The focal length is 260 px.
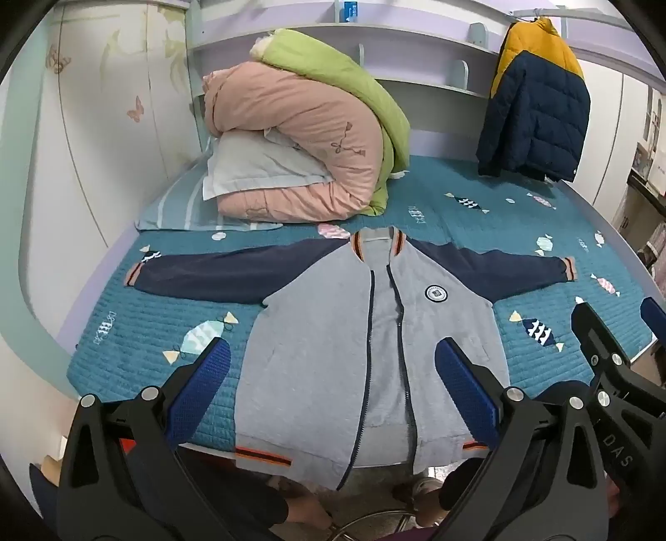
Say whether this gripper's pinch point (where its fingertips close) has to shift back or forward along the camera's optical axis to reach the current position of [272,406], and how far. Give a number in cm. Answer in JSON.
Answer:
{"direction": "forward", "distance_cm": 21.6}

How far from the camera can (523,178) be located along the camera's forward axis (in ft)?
3.49

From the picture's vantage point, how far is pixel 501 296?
1.641ft

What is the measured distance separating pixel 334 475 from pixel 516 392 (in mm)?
353

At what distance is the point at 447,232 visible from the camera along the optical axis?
0.69 metres

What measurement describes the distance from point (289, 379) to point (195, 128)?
3.816 ft

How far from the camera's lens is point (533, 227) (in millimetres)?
728

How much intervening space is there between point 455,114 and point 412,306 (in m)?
1.07

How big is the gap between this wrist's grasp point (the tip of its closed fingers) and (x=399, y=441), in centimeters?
30.3

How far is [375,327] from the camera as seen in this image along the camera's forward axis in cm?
46.4

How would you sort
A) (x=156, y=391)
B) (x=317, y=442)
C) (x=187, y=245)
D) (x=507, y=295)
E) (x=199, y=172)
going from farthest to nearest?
1. (x=199, y=172)
2. (x=187, y=245)
3. (x=507, y=295)
4. (x=317, y=442)
5. (x=156, y=391)

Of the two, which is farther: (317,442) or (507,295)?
(507,295)

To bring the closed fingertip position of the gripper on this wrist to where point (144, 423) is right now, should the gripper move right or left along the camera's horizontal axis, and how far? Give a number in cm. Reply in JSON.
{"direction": "left", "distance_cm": 5.4}

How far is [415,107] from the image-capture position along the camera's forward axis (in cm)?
99.2

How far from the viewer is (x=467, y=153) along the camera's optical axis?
1132mm

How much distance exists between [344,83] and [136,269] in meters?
0.77

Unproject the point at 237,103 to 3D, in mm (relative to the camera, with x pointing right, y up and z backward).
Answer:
(-252, 434, -537)

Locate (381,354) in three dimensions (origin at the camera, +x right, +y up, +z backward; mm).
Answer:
(83, -151, -422)

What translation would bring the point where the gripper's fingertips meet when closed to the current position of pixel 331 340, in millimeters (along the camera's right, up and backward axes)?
(-3, -94, -308)

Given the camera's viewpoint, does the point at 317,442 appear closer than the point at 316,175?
Yes

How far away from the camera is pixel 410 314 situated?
480mm

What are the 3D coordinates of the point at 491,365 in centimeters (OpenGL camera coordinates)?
(28.9, -17.8, -37.6)

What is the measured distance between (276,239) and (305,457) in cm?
52.0

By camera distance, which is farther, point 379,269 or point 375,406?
point 379,269

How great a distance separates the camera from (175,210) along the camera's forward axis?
0.68 meters

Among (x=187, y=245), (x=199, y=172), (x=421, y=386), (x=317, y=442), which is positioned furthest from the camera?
(x=199, y=172)

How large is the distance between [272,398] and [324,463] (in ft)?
0.43
